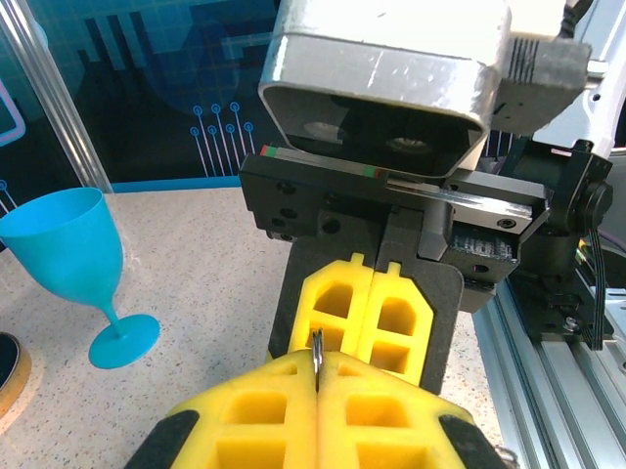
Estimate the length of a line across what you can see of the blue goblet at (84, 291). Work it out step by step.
Physical size ≈ 18.0 cm
Edges: (43, 196), (116, 366)
Size in pixels = √((116 − 43)² + (366 − 196)²) = 185 px
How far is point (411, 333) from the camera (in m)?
0.110
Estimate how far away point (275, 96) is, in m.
0.075
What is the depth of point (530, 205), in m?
0.123
